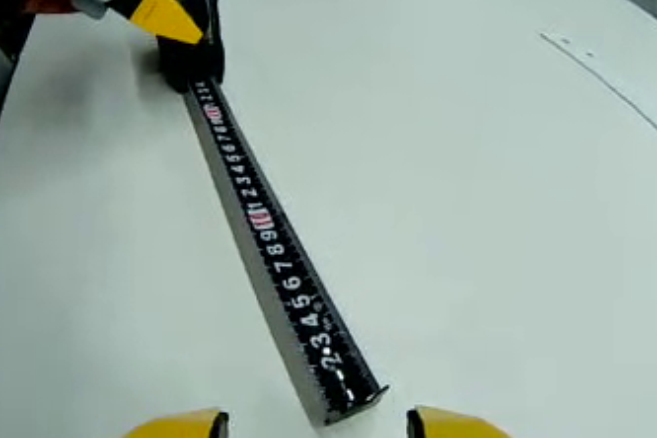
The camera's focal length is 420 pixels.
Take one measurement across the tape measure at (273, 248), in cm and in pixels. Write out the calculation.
Actual size ~ 2.8 cm
Edges: (246, 264), (297, 235)
Size in pixels = sqrt((297 - 246)**2 + (264 - 235)**2) = 59 px
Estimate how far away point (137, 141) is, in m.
0.260
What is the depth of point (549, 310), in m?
0.188
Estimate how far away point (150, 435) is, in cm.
8.5
